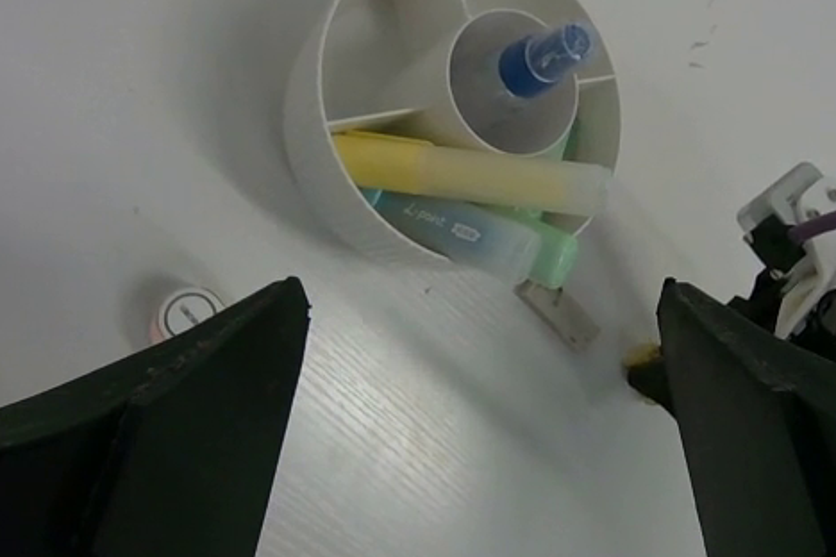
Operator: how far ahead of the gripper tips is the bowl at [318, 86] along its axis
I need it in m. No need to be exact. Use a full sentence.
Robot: Moving straight along its axis, the tool tip reaches the level of the bowl at [318, 86] after 0.12 m.
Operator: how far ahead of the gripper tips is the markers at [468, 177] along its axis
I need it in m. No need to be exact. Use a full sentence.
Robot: Moving straight along its axis, the tool tip reaches the level of the markers at [468, 177] after 0.10 m.
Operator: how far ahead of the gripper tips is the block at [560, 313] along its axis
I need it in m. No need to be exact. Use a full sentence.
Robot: Moving straight along its axis, the tool tip reaches the level of the block at [560, 313] after 0.13 m.
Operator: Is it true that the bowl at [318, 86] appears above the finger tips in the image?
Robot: Yes.
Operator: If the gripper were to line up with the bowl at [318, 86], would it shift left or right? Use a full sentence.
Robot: Measured against the claw, the bowl at [318, 86] lies left.
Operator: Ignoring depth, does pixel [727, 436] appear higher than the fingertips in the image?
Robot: No.
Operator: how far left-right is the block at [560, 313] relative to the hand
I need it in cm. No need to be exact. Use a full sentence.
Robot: Measured left/right from the fingertips, the block at [560, 313] sits 4 cm to the right.
